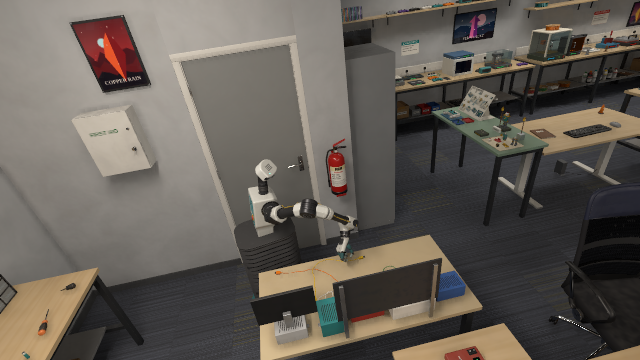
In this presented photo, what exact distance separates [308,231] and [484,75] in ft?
12.55

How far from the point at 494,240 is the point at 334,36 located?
2.44 m

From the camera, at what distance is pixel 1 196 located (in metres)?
2.32

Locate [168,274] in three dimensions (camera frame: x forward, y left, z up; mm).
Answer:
(3142, 1513, -944)

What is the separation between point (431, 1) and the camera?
4.86 metres

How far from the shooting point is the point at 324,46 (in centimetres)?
235.2

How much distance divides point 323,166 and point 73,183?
6.705 ft

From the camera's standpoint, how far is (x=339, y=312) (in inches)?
58.08

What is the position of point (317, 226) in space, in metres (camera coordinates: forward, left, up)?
(3.218, 0.026, -0.476)

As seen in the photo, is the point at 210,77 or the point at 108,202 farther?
the point at 108,202

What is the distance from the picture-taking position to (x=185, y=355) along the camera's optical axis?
2.47 meters

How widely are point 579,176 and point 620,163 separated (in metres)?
0.65

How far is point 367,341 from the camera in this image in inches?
94.05

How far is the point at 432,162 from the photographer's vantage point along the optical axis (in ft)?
13.71

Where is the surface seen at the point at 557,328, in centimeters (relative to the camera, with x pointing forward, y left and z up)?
(229.8, -173.5, -108.5)

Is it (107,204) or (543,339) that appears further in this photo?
(107,204)

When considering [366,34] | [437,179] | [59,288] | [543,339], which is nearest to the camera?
[59,288]

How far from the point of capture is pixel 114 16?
6.607 feet

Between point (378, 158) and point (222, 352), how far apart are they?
6.981 ft

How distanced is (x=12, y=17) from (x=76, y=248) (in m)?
1.86

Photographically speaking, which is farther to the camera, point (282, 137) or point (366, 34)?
point (366, 34)

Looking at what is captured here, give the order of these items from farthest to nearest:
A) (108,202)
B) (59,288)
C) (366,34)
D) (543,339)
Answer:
(366,34)
(108,202)
(543,339)
(59,288)

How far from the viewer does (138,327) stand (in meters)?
2.75
